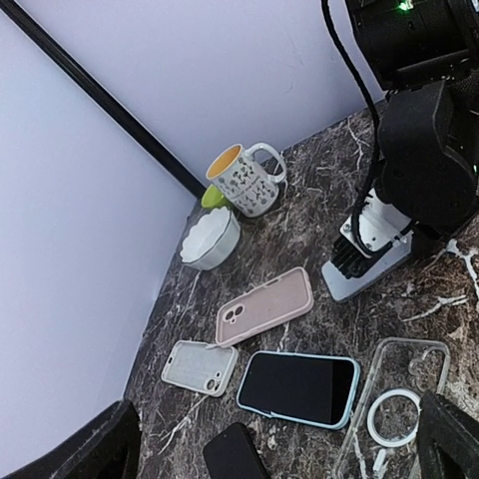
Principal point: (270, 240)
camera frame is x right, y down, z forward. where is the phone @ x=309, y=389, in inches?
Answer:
(1.6, 6.1, 13.1)
